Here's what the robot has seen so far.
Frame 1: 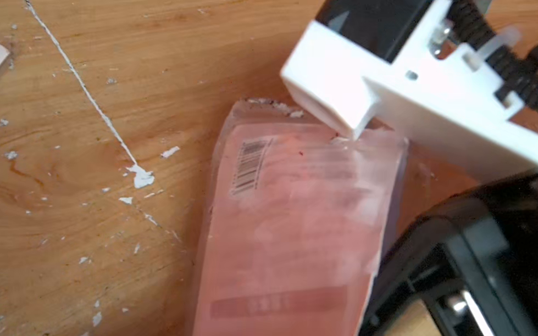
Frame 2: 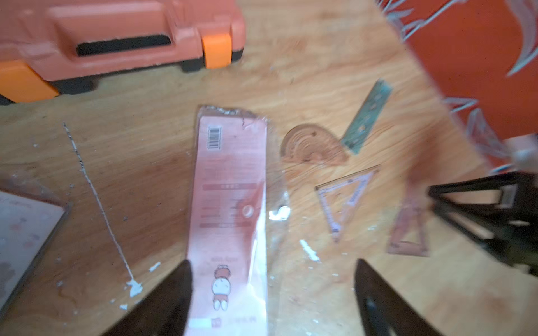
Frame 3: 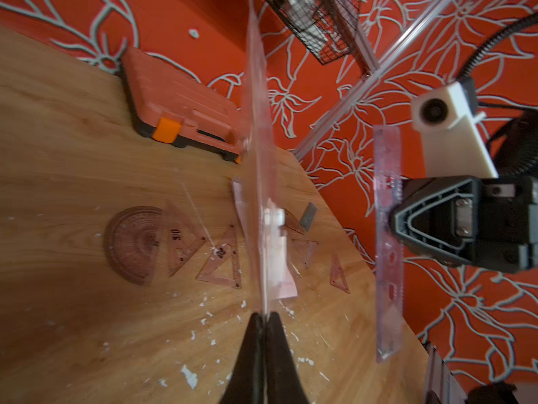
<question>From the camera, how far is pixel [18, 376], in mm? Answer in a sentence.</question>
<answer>The scene depth at pixel [18, 376] is 146 millimeters.</answer>
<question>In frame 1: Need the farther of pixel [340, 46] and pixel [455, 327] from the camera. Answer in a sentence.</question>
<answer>Given pixel [340, 46] and pixel [455, 327], the farther one from the lens is pixel [340, 46].</answer>
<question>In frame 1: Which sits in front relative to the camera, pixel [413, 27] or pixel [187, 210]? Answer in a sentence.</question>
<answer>When pixel [413, 27] and pixel [187, 210] are compared by distance to the camera, the closer is pixel [413, 27].</answer>
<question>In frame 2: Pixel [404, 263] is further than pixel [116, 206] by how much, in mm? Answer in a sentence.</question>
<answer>The depth of pixel [404, 263] exceeds that of pixel [116, 206] by 53 millimeters.</answer>
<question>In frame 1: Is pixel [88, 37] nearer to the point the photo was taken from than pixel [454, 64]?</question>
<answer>No</answer>
